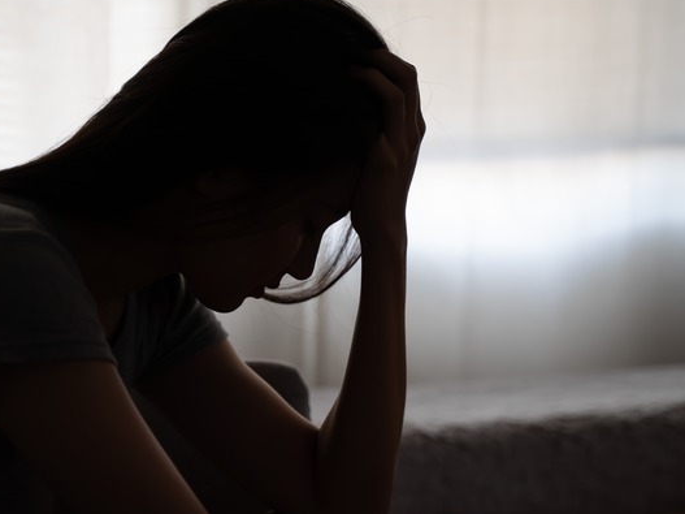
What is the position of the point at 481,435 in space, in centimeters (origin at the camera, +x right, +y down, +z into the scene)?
(21, 27, 178)

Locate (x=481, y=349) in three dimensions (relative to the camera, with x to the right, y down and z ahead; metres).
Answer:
(0.31, 0.20, 2.64)

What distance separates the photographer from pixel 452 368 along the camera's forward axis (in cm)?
261

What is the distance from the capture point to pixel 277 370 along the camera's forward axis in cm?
127

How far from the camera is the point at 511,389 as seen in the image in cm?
211

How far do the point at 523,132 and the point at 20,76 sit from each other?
41.5 inches

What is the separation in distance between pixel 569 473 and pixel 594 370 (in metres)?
0.92

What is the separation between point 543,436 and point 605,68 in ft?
3.54

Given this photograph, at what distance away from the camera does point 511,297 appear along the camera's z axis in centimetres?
264

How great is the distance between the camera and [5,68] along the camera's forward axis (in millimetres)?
2278

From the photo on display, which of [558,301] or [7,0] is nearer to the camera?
[7,0]

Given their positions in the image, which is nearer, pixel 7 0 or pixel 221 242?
pixel 221 242

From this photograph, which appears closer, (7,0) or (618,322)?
(7,0)

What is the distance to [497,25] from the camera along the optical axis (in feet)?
8.27

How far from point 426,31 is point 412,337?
0.65 metres

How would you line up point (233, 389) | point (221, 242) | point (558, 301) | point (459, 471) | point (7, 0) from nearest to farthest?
point (221, 242) < point (233, 389) < point (459, 471) < point (7, 0) < point (558, 301)

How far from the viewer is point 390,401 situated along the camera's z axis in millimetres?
1104

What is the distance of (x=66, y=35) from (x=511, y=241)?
1.03m

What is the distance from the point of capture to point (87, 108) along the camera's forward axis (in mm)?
2330

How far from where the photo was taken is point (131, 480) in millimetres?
818

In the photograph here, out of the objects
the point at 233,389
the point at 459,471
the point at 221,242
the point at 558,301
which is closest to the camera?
the point at 221,242

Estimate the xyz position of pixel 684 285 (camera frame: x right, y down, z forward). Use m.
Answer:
(0.78, 0.07, 2.75)

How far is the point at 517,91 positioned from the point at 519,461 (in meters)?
1.02
